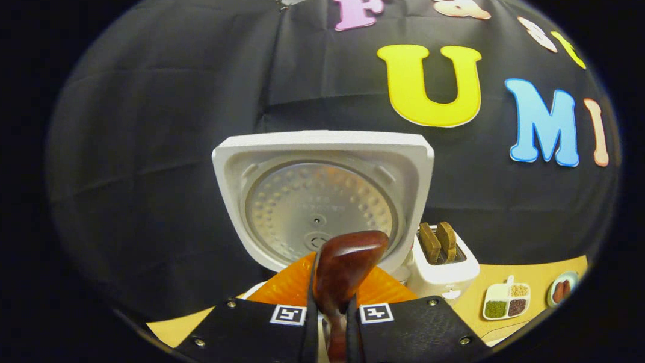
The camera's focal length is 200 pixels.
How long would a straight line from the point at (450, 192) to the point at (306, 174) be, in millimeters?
roughly 500 millimeters
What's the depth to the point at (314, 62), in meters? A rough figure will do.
0.62 meters or so.
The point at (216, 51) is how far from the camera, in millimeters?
Somewhere near 607 millimeters.
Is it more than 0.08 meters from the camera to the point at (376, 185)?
Yes
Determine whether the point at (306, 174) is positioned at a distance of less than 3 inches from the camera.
No
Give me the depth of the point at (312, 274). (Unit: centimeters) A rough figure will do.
11 centimeters or so.
